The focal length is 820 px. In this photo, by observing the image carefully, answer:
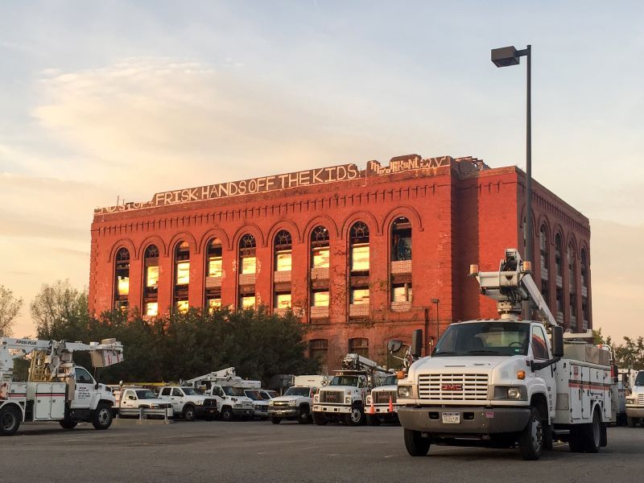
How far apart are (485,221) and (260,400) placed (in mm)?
22353

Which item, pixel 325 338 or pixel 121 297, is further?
pixel 121 297

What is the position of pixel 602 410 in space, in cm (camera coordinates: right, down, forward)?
(581, 351, 1703)

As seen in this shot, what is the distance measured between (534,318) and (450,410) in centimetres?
706

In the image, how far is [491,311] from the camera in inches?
2159

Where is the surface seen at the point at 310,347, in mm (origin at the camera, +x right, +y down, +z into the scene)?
(-858, 7781, 60406)

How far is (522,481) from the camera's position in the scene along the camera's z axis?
11000 mm

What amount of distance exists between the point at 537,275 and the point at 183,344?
2612 centimetres

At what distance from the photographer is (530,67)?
22125mm

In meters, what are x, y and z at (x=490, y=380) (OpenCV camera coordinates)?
(2.72, 2.24, 13.26)

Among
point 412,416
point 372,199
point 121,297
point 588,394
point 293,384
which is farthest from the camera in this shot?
point 121,297

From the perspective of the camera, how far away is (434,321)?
55.0m

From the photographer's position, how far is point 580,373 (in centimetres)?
1595

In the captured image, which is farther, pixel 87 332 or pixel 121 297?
pixel 121 297

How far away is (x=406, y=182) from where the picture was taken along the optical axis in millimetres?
57594

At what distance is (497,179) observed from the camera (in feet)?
183

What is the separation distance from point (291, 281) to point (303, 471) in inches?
1957

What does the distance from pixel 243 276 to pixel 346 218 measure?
10252mm

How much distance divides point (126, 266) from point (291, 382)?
26.8m

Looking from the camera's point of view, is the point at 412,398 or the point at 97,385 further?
the point at 97,385

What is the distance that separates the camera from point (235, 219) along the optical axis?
6544cm

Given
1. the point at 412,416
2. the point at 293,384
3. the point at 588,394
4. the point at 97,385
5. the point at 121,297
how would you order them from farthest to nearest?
the point at 121,297 → the point at 293,384 → the point at 97,385 → the point at 588,394 → the point at 412,416

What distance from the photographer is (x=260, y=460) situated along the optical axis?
14.4m
